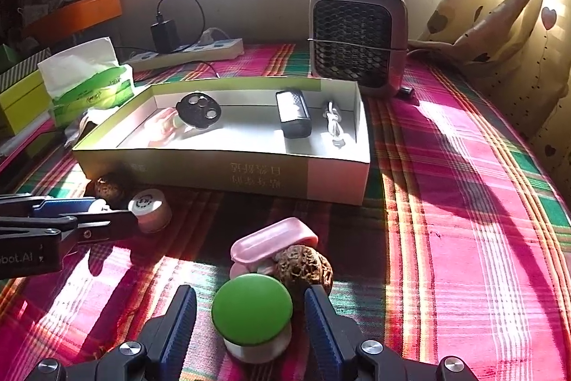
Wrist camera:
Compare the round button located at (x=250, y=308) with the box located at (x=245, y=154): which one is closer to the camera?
round button
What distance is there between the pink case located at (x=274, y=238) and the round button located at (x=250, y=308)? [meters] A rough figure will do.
0.04
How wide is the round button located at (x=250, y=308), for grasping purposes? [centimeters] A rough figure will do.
3
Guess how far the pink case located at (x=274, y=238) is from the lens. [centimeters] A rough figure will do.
14
